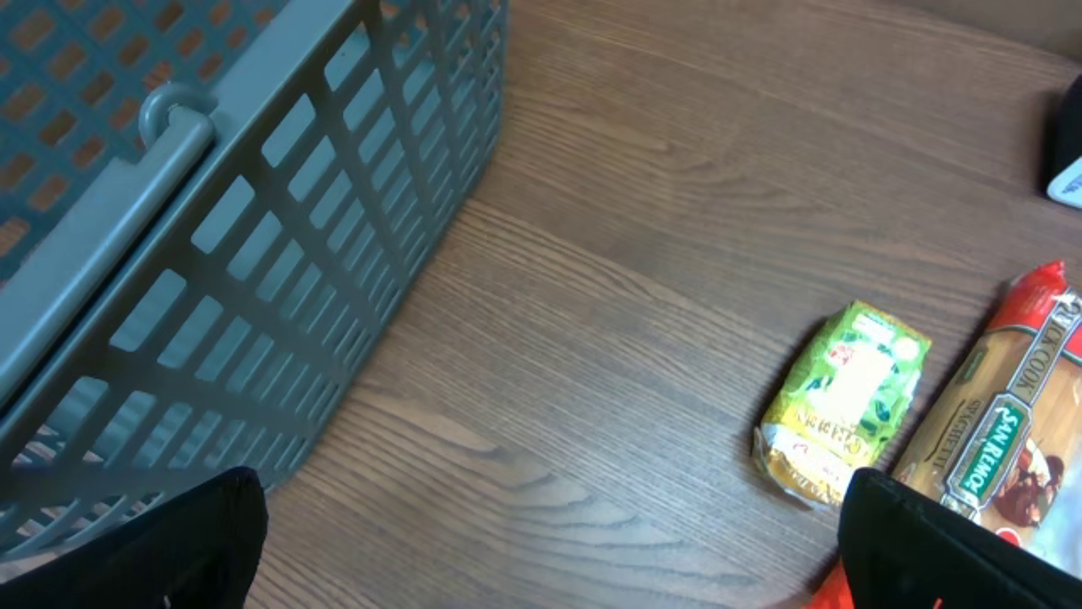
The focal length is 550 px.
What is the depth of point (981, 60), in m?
0.497
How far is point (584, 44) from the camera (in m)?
0.505
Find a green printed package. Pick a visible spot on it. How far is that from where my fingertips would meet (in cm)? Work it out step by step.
Where the fingertips would meet: pixel (537, 500), depth ≈ 9.5 cm
Green printed package: pixel (832, 422), depth ≈ 34.7 cm
Forward = object depth − fingertip depth = 34.7 − 9.5 = 25.2 cm
Right of the fingertips ≈ 18.5 cm
Down from the fingertips ≈ 4.0 cm
Straight-line distance = √(forward² + right² + down²) = √(25.2² + 18.5² + 4.0²) = 31.5 cm
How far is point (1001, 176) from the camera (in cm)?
45.3
